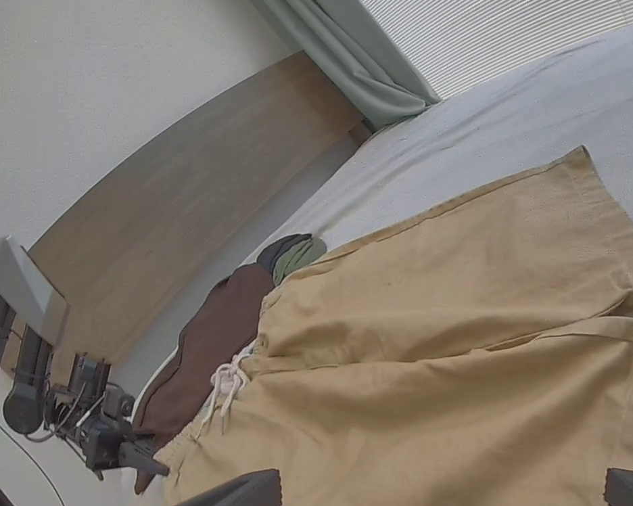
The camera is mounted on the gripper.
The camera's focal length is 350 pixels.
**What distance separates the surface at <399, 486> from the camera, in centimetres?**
Estimated at 16.4 cm.

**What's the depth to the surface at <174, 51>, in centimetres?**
The camera is 119.4 cm from the surface at <174, 51>.

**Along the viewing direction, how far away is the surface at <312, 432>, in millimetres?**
270 mm or so.

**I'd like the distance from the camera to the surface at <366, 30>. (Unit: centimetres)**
I'd say 118.3 cm.

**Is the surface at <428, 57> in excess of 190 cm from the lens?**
No.

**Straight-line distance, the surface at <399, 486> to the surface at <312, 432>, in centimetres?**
11.8 cm or so.

